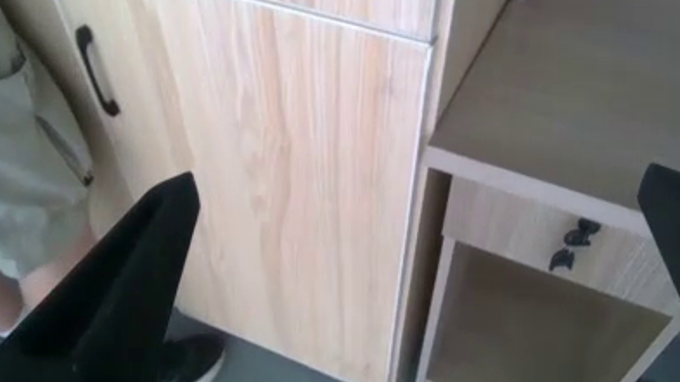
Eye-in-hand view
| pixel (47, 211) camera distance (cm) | 76.6 |
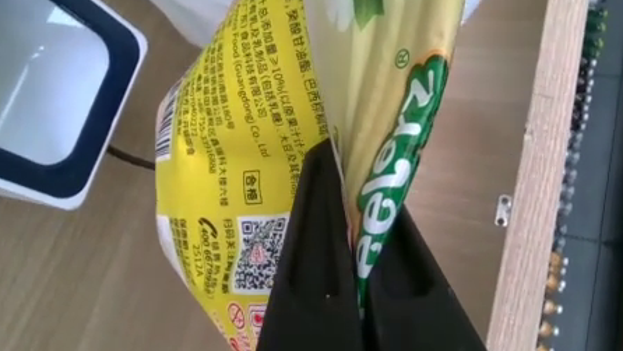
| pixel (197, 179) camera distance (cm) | 15.3 |
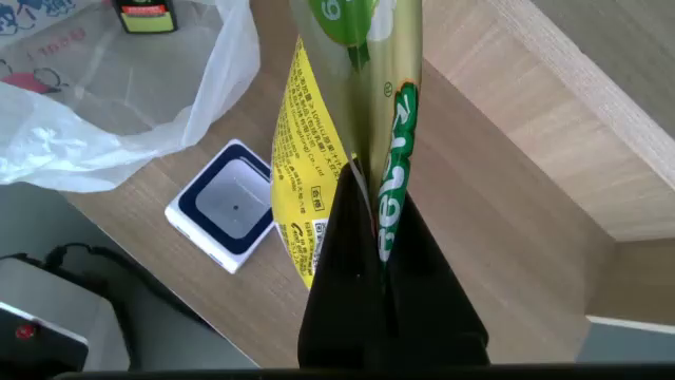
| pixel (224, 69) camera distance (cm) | 37.3 |
